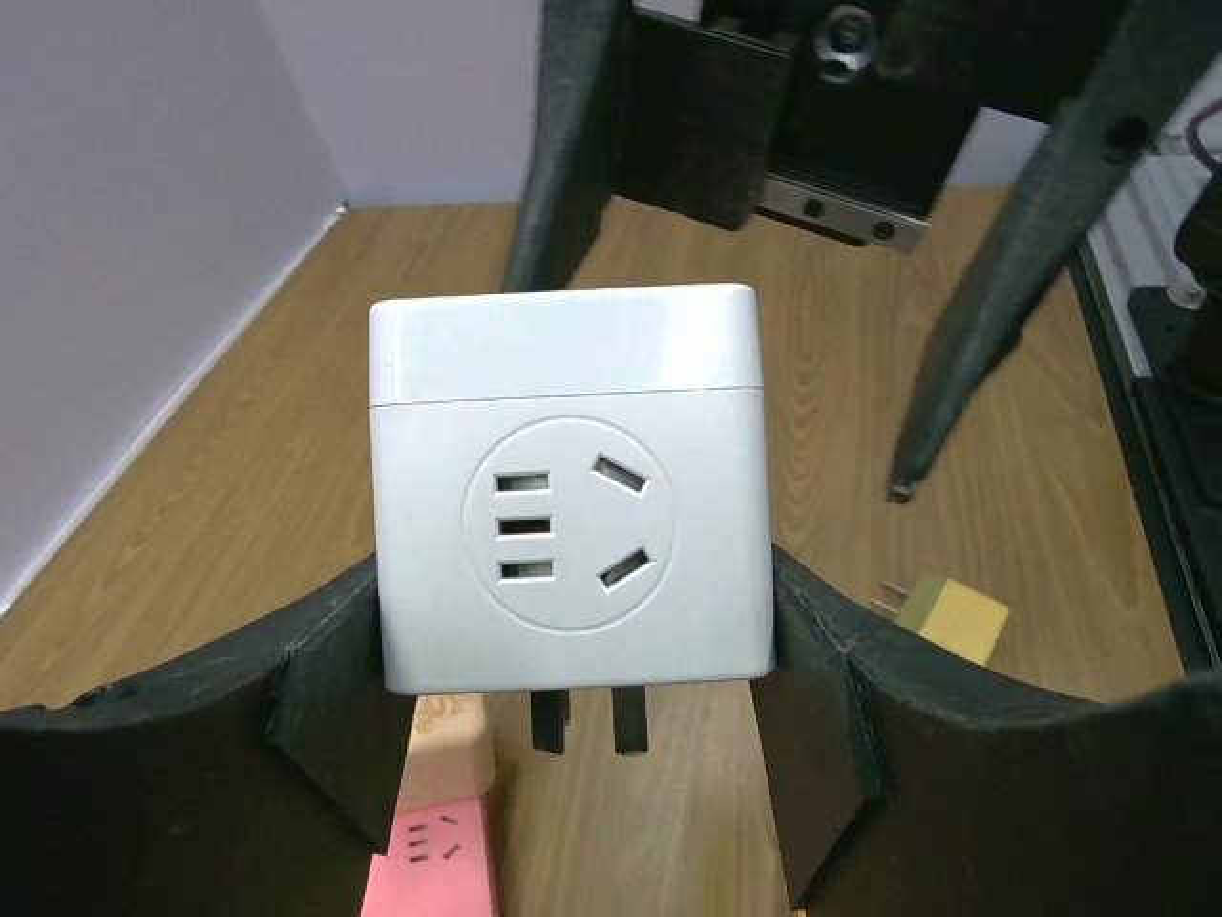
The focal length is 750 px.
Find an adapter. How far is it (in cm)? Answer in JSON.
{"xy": [568, 507], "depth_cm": 10.8}
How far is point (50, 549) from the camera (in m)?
0.533
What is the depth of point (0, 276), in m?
0.507
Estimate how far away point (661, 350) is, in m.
0.108
